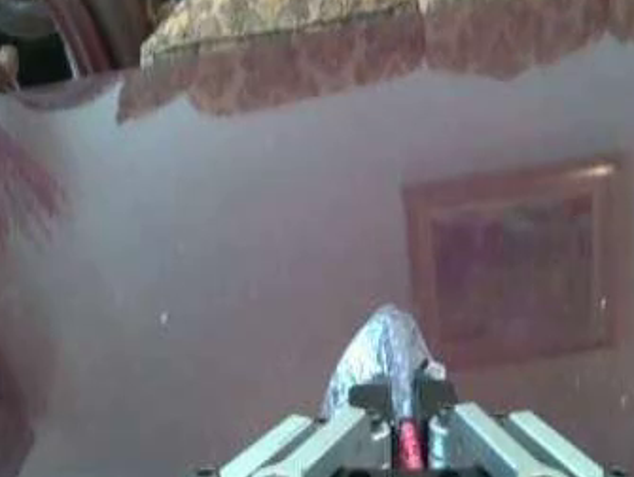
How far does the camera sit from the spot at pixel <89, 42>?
Around 123.2 cm.
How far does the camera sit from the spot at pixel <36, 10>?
Around 122.5 cm.
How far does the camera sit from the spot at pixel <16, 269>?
Around 48.8 cm.
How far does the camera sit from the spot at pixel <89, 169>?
Around 60.2 cm.
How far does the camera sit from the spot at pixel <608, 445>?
Around 26.4 cm.
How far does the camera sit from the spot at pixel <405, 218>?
Around 42.8 cm.
